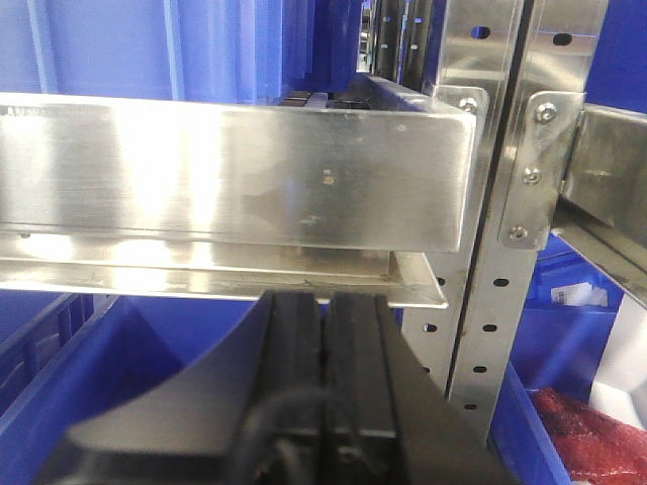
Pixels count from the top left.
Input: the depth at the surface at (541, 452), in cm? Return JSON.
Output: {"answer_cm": 58.9}
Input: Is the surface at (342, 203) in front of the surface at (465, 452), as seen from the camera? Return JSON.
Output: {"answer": false}
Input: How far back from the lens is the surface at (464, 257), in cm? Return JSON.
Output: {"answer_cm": 41.4}
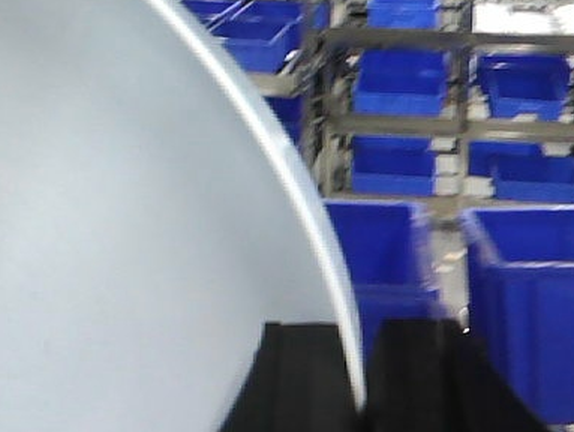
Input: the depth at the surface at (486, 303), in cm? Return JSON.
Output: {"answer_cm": 78.6}
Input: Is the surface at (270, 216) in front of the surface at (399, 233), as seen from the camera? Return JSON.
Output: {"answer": true}
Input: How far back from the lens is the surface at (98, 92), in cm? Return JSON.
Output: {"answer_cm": 13.6}
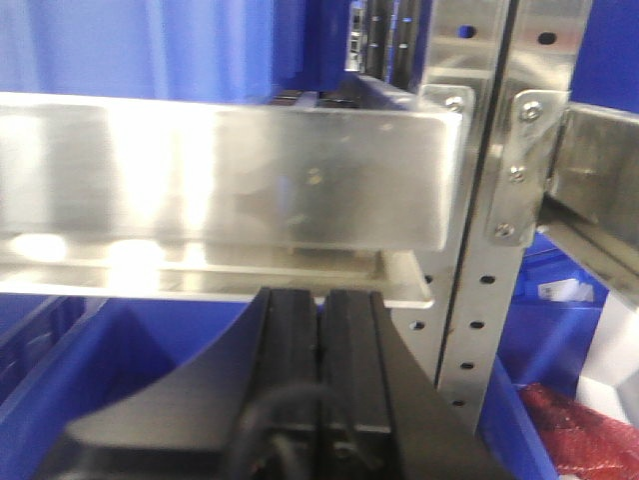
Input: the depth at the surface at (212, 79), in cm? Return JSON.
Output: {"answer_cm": 23.8}
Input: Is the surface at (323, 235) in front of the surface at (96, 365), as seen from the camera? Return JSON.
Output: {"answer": true}
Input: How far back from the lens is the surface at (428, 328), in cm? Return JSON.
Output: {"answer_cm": 43.7}
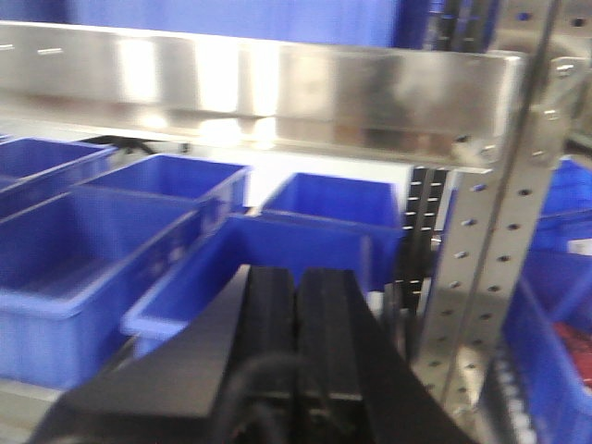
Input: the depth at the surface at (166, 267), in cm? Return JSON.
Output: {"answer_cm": 98.7}
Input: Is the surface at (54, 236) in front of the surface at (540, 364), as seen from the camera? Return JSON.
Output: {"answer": false}
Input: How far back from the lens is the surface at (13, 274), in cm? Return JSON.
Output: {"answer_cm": 103.4}
